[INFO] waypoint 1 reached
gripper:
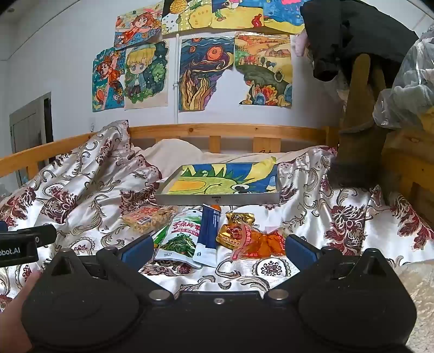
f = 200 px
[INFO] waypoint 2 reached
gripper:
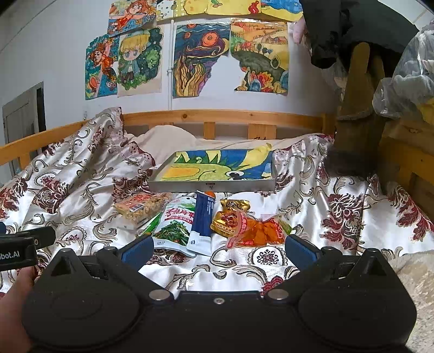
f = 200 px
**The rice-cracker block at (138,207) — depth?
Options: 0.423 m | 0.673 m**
0.423 m

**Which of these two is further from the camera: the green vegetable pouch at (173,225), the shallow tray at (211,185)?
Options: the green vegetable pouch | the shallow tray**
the shallow tray

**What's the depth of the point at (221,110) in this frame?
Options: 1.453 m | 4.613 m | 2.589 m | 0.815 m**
0.815 m

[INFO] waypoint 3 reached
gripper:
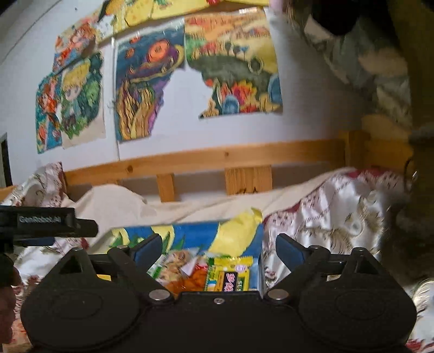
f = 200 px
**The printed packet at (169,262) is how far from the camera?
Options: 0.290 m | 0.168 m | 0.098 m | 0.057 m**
0.290 m

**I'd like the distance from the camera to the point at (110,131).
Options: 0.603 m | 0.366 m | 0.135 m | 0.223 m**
0.603 m

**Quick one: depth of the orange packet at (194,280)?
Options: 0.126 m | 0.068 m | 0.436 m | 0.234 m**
0.234 m

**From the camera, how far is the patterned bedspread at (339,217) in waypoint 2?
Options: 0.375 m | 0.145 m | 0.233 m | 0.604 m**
0.375 m

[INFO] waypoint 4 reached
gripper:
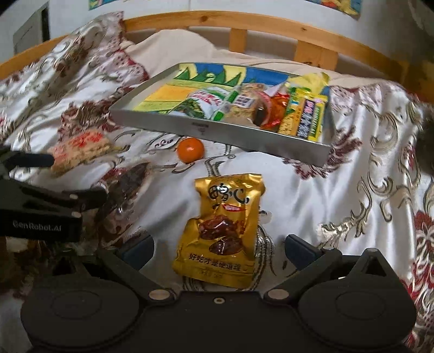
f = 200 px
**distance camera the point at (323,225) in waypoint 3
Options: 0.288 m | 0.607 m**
0.288 m

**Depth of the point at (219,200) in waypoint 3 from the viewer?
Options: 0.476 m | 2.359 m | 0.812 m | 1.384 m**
0.476 m

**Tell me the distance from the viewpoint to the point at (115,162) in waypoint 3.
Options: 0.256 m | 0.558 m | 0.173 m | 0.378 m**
0.558 m

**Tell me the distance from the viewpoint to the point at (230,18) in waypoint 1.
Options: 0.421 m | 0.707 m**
0.707 m

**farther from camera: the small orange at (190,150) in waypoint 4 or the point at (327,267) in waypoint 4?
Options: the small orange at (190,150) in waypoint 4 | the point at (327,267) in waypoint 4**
the small orange at (190,150) in waypoint 4

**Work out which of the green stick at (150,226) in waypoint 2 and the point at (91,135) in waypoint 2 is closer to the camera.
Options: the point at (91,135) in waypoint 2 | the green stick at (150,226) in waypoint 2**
the green stick at (150,226) in waypoint 2

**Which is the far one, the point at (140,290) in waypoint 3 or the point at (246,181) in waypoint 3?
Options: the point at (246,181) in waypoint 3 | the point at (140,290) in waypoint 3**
the point at (246,181) in waypoint 3

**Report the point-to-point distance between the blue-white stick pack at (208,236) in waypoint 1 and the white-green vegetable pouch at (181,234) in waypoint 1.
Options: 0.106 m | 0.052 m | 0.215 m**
0.052 m

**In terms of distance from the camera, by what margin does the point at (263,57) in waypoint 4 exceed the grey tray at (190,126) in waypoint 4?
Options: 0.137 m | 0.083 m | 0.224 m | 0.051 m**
0.224 m

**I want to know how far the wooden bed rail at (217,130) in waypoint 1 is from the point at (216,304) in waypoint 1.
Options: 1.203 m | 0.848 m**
0.848 m

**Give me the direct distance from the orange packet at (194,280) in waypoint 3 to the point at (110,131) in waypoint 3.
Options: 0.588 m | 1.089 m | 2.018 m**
0.588 m

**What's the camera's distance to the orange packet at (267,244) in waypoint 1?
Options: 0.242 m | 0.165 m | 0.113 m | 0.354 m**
0.354 m

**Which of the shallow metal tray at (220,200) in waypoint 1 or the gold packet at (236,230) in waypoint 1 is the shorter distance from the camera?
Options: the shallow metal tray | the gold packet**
the gold packet

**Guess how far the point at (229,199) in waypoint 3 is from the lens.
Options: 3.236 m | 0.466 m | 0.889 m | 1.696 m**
0.466 m

